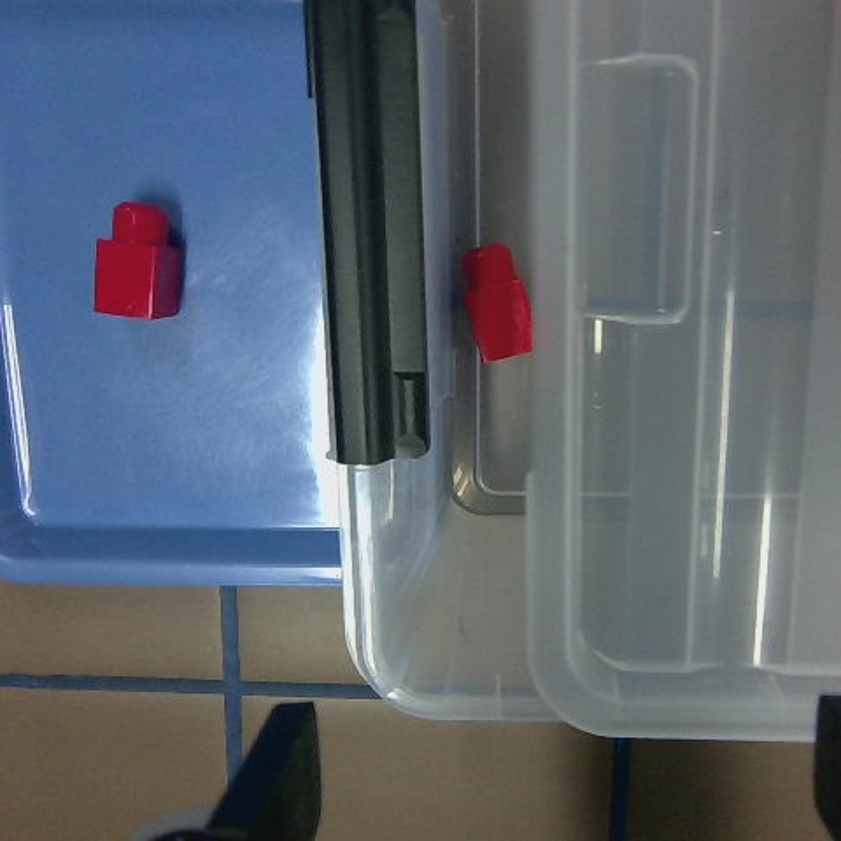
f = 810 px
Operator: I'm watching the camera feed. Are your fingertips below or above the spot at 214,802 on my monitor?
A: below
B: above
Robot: B
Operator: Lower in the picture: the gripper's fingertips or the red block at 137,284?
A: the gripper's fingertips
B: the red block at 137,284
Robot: A
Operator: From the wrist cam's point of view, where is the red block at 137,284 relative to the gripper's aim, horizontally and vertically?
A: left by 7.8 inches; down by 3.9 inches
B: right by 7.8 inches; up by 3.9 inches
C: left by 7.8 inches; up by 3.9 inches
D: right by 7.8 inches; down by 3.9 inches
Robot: C
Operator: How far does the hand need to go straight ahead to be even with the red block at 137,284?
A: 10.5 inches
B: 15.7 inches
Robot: A
